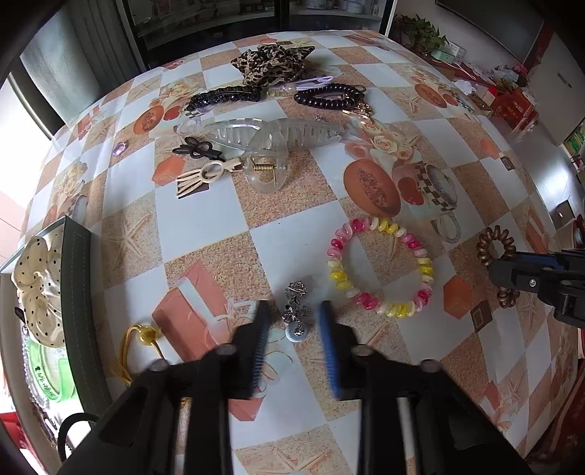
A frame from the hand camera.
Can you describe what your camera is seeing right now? I see a round table with a checkered, patterned top, scattered with small accessories such as a beaded bracelet, hair ties and a small silver charm, with dark gripper fingers in the foreground.
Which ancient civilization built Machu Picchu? The Inca
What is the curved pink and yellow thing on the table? A beaded bracelet
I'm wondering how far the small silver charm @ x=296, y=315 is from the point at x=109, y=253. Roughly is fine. Best guess: 153 mm.
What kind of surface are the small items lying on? They are on a round table with a checkered pattern of pale and tan squares.
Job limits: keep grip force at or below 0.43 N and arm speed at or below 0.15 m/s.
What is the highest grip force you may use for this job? 0.43 N
